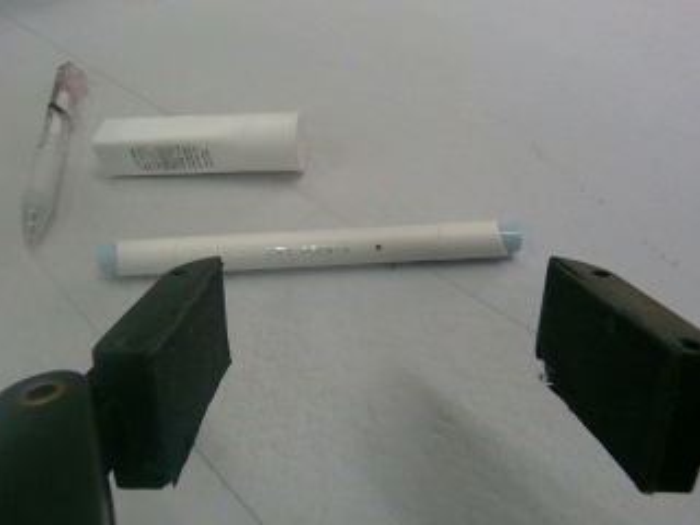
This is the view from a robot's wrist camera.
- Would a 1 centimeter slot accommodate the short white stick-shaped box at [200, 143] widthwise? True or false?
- false
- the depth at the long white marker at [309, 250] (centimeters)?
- 16.4 centimeters
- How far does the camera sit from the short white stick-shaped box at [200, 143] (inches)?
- 7.6 inches
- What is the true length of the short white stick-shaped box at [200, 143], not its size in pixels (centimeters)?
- 8.9 centimeters
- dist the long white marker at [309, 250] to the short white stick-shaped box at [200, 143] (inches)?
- 2.8 inches
